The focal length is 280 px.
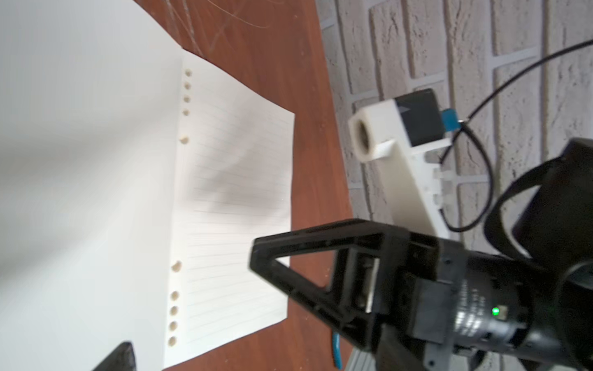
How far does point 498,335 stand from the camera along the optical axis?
16.6cm

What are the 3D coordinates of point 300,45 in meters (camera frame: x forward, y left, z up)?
(0.355, -0.003, 0.166)

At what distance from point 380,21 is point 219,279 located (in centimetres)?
40.9

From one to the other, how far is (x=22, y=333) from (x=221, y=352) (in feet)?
0.464

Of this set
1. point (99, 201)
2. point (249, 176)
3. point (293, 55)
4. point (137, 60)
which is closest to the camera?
point (99, 201)

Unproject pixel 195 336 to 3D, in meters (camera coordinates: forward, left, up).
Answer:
(0.198, 0.076, -0.106)

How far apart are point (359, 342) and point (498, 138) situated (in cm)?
37.7

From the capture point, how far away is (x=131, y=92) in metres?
0.162

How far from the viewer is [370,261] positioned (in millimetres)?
161

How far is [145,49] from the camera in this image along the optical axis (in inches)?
6.77

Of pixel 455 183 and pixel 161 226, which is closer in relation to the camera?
pixel 161 226

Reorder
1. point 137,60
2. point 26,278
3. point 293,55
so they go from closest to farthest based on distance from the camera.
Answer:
point 26,278 < point 137,60 < point 293,55

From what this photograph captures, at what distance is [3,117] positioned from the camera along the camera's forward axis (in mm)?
111

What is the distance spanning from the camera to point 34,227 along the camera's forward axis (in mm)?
119

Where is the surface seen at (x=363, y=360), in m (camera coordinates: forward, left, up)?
(0.483, -0.111, -0.277)

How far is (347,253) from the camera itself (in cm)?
17.3

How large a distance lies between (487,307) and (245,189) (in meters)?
0.183

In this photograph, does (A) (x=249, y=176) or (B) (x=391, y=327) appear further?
(A) (x=249, y=176)

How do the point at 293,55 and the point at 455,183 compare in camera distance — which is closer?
the point at 293,55

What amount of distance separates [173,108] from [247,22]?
129 mm

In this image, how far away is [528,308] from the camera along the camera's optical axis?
167mm

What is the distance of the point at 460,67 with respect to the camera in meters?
0.407

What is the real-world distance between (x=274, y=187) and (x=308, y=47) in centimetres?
19.6
